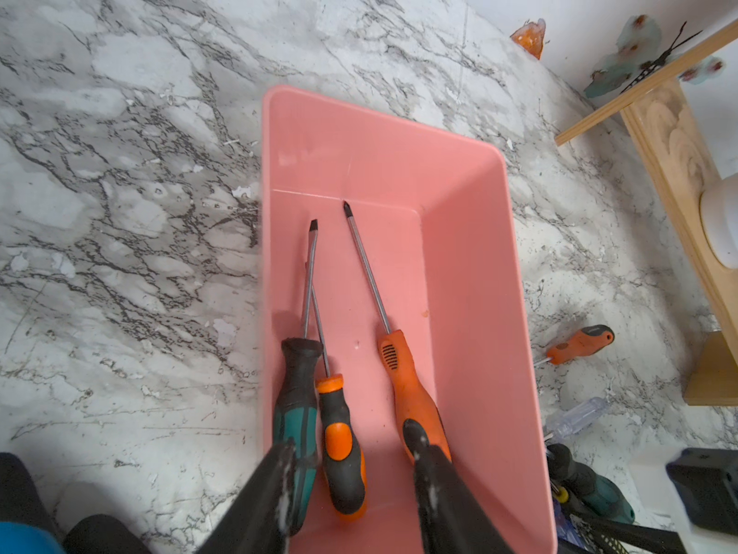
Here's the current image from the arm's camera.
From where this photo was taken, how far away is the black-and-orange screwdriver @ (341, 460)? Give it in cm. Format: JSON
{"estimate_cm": 18.1}
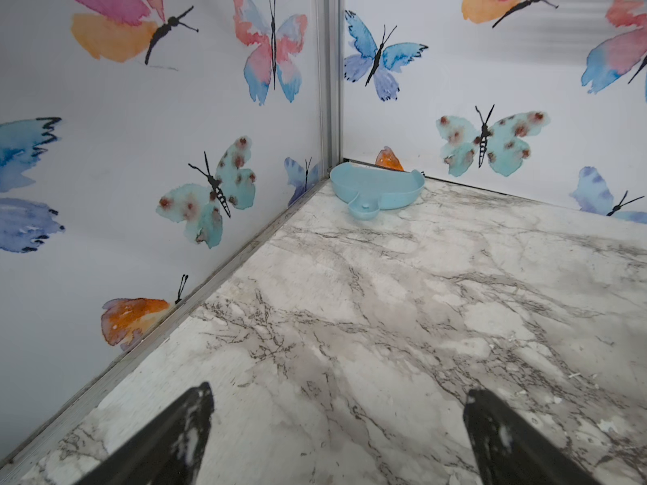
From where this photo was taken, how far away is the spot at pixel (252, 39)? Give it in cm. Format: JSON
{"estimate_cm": 34.2}
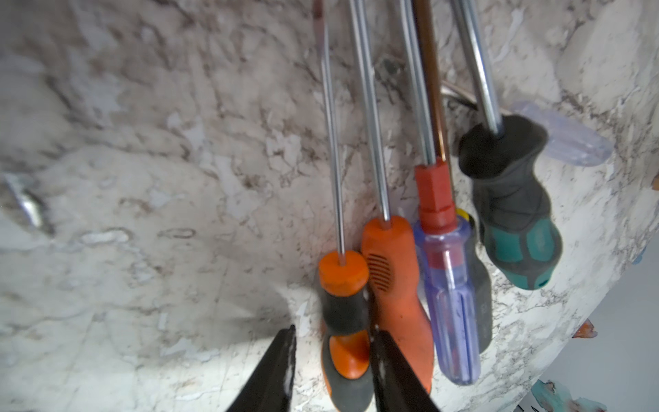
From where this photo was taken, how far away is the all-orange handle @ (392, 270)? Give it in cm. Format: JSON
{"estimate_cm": 8.3}
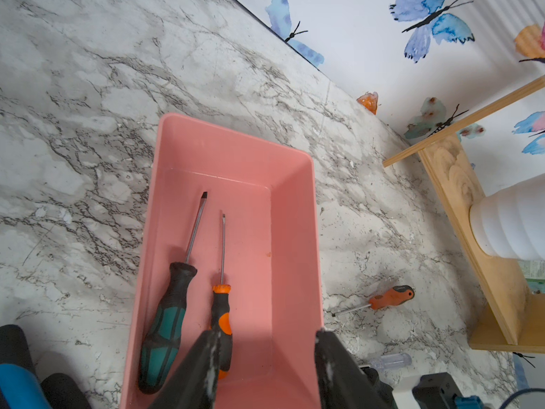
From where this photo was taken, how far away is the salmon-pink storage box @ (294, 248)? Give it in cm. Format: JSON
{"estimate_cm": 25.9}
